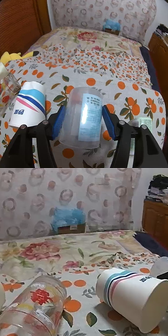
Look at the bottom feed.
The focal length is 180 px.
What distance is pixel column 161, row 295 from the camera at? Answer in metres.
Depth: 0.191 m.
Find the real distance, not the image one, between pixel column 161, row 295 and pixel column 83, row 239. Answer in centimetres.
About 117.3 cm apart.
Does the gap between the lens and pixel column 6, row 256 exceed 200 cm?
No
